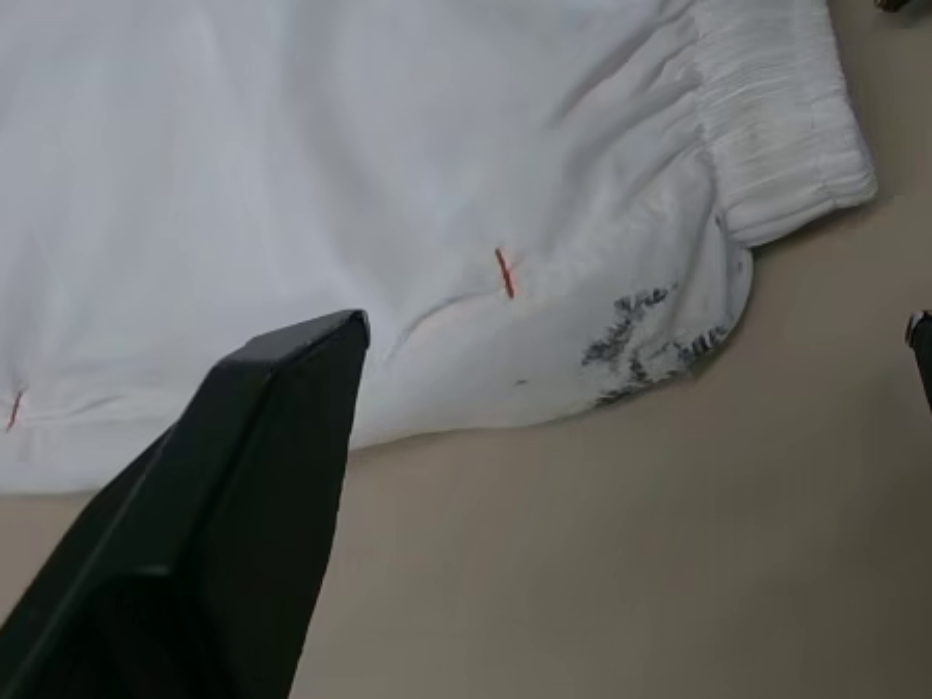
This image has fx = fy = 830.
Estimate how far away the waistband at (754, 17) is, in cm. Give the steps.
Real size ~ 2.6 cm
Opposite edges: (695, 26), (827, 8)
Size in the image = sqrt((827 - 695)**2 + (26 - 8)**2) = 133 px
Depth = focal length * real size / size in the image = 830 * 2.6 / 133 = 16.2 cm
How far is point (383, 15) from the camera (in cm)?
20.5
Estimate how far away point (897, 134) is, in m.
0.148
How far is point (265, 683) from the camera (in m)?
0.069
